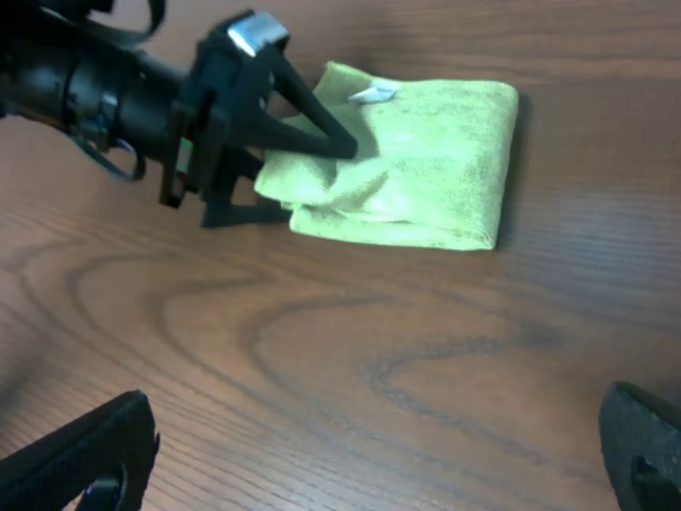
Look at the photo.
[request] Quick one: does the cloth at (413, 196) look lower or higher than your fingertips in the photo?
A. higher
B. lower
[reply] A. higher
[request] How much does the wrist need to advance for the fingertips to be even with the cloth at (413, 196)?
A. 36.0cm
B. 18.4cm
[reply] B. 18.4cm
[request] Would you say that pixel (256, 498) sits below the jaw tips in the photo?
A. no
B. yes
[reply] B. yes
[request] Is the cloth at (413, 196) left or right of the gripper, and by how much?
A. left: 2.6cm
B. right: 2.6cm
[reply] B. right: 2.6cm
